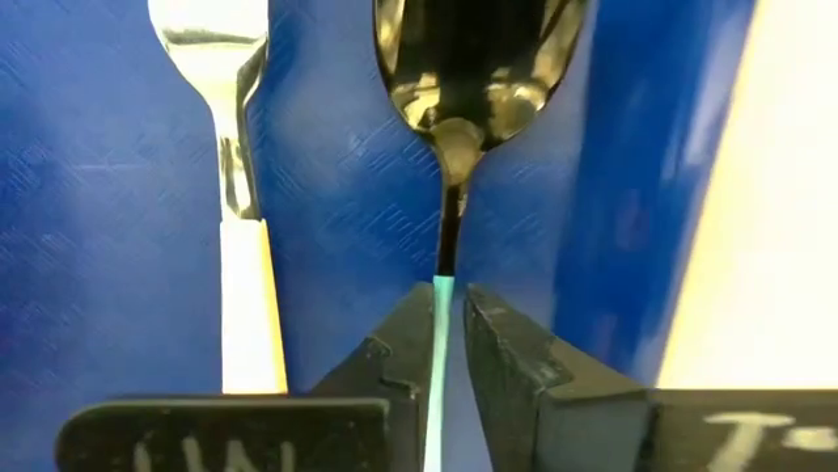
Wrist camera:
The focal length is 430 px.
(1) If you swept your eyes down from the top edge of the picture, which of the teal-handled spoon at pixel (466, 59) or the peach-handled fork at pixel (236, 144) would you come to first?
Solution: the teal-handled spoon
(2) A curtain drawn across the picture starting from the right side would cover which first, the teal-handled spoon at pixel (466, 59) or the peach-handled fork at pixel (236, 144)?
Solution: the teal-handled spoon
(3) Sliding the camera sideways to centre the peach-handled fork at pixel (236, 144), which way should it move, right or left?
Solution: left
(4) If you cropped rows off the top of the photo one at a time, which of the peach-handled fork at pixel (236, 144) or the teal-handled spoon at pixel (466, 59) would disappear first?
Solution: the teal-handled spoon
